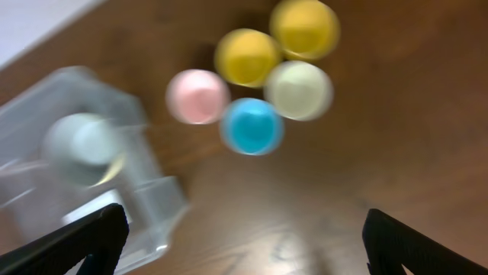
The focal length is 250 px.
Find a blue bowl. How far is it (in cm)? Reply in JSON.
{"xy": [252, 124], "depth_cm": 35.1}
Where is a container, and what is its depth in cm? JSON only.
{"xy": [44, 202], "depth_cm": 48.5}
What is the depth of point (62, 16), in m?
0.461
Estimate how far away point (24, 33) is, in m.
0.471
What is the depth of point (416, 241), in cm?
7.1
